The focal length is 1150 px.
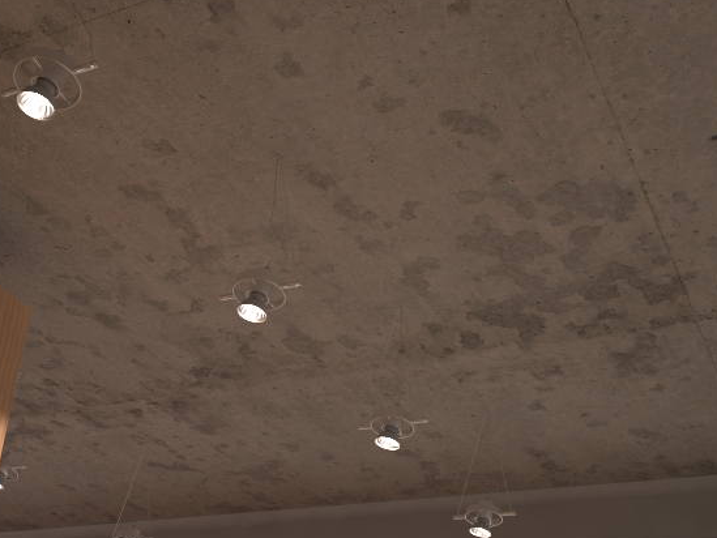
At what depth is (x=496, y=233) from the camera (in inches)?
129

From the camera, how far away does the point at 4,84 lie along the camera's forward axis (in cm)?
287

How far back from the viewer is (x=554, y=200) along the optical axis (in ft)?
10.3

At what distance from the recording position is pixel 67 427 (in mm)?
4727

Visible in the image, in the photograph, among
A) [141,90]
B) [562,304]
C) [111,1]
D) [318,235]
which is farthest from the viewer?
[562,304]

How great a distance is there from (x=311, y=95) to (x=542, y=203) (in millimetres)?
715

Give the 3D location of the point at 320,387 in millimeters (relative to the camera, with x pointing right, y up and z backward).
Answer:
(-138, -431, -4206)

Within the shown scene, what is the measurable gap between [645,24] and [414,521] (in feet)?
9.65

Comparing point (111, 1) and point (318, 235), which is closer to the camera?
point (111, 1)

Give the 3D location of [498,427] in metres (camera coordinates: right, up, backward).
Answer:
(0.53, -0.60, -4.40)

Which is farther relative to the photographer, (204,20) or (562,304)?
(562,304)

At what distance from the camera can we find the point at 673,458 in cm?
452

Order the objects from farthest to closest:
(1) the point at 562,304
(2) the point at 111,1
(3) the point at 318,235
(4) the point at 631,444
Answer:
(4) the point at 631,444
(1) the point at 562,304
(3) the point at 318,235
(2) the point at 111,1

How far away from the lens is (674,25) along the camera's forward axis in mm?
2579

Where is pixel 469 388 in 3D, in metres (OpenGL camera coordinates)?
(0.39, -0.43, -4.13)

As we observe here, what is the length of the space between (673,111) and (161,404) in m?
2.38

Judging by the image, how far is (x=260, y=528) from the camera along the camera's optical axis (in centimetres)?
534

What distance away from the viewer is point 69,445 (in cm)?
490

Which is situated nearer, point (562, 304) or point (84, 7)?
point (84, 7)

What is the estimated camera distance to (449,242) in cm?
334

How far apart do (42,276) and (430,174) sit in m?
1.36

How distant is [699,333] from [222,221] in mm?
1524

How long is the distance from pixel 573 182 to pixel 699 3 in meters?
0.64
